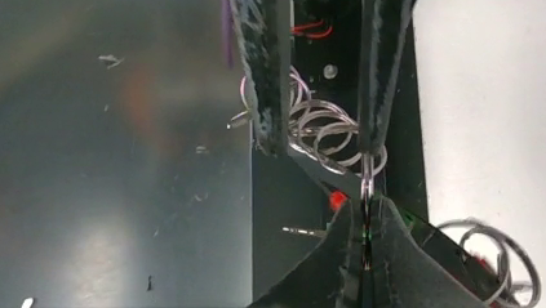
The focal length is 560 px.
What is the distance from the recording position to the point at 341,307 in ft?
0.26

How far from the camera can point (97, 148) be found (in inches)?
23.56

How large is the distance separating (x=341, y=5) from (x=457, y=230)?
23.8cm

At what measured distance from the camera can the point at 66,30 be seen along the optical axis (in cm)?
63.6

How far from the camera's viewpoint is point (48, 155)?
61.2 centimetres

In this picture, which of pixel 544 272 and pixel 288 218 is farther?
pixel 288 218

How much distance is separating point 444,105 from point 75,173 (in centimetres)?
37.3

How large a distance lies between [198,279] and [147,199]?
0.308 feet

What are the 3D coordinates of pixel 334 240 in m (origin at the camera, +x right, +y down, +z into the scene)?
(0.012, 0.017, 0.109)

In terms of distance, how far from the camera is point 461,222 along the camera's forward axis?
19.11 inches

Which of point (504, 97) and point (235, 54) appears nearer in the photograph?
point (504, 97)

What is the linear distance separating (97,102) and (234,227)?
19.8cm

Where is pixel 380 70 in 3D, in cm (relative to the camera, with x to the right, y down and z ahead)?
(2.1, -1.6, 10.7)

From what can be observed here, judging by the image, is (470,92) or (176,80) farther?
(176,80)

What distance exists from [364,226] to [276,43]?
4.2 centimetres

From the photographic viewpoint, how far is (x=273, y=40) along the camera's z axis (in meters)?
0.11

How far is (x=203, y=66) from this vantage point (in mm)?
586

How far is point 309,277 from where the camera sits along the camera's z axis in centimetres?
9.0

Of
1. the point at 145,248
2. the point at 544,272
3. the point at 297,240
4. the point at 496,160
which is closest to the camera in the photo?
the point at 544,272

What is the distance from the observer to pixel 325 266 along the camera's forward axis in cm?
9.5

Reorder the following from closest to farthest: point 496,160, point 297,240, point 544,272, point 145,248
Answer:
1. point 544,272
2. point 496,160
3. point 297,240
4. point 145,248

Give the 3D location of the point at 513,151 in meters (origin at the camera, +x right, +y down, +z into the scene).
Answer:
(0.221, -0.002, 0.487)

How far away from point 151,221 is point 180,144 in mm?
78
